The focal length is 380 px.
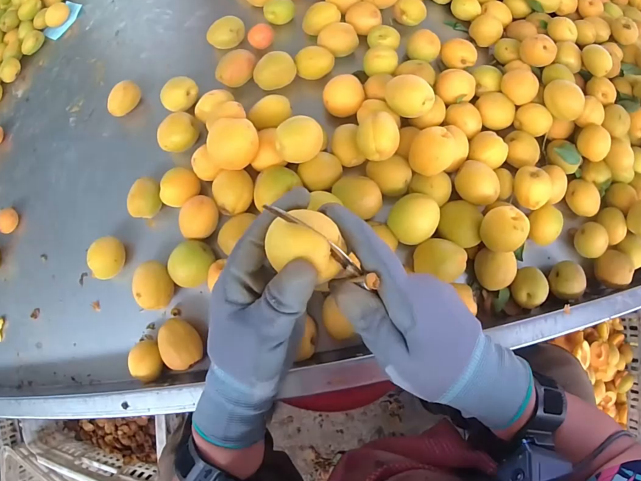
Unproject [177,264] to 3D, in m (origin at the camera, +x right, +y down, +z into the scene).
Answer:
(-0.140, 0.020, 0.346)

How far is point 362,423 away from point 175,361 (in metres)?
0.52

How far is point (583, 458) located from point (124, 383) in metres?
0.46

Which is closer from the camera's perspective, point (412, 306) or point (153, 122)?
point (412, 306)

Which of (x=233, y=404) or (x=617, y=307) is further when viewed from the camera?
(x=617, y=307)

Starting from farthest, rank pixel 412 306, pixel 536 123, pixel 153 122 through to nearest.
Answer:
pixel 153 122, pixel 536 123, pixel 412 306

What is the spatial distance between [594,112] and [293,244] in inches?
15.63

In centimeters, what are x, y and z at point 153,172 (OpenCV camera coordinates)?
(-19.8, -8.2, 40.7)

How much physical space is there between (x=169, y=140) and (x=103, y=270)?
0.15m

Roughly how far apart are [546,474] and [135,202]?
0.44 m

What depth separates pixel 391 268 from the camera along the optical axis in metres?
0.22

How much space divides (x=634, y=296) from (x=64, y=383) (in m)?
0.70

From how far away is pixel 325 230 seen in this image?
0.22 meters

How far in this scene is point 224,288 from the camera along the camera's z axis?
240mm

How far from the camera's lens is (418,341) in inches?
8.10

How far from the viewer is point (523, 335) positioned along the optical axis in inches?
12.37

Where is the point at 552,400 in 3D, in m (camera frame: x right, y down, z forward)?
(0.165, 0.114, 0.215)

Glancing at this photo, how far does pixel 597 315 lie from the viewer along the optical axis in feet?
1.04

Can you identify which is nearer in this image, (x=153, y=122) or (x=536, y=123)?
(x=536, y=123)

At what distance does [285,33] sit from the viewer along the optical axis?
0.46 meters

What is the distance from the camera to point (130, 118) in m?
0.41

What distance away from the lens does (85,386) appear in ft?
1.19

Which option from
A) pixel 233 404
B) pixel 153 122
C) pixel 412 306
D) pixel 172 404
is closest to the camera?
pixel 412 306
